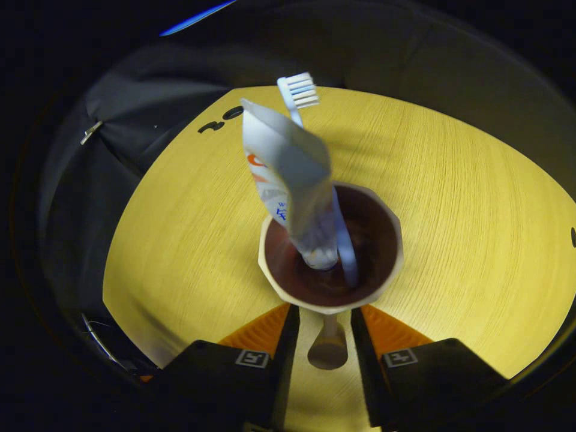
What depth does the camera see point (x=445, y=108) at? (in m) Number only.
0.206
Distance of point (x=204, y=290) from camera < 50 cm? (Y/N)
Y
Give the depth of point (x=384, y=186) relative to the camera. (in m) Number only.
0.207
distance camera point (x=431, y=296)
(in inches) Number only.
5.6
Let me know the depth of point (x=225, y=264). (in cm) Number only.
22.3
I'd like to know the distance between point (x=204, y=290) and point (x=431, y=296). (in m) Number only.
0.265
